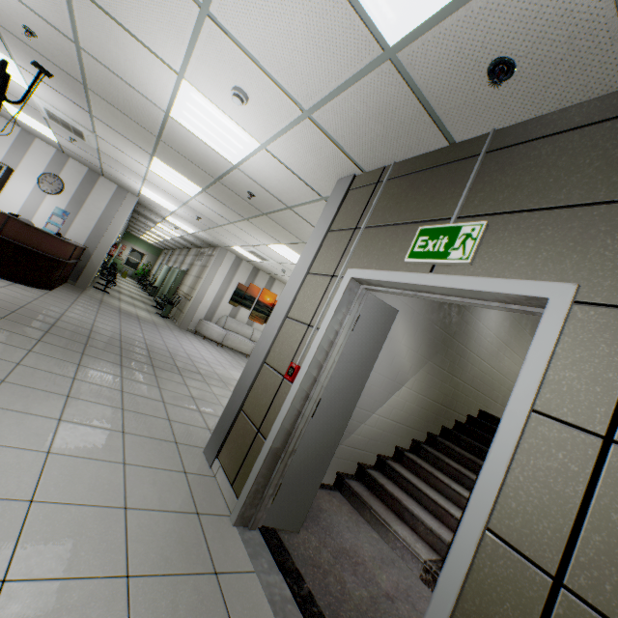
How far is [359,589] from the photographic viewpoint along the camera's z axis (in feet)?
7.47

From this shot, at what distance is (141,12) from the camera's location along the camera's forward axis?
252 centimetres

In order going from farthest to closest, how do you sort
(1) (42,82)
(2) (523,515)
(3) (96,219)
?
(3) (96,219) > (1) (42,82) > (2) (523,515)

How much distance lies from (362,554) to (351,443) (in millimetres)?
1326

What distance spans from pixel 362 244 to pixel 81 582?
106 inches

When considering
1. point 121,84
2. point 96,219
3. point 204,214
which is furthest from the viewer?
point 96,219

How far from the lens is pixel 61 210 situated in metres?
8.88

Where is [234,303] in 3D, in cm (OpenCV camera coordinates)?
(-288, -20, 1188)

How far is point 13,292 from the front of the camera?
555 cm

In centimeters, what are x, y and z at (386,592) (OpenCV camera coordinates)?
(60, 219, 239)

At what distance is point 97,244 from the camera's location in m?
9.44

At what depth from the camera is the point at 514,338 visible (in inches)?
228

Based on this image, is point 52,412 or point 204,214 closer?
point 52,412

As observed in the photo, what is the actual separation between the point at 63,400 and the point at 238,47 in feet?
11.2

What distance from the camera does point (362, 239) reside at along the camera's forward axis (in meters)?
2.70

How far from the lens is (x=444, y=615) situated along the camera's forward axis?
117 cm

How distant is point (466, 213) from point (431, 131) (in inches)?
32.5

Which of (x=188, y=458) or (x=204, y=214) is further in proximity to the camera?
(x=204, y=214)

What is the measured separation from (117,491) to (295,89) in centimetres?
330

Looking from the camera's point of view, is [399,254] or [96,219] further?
[96,219]

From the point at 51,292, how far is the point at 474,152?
28.0ft

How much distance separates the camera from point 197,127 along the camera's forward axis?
389 cm

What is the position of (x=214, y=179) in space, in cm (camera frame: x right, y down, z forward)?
(-161, -222, 529)
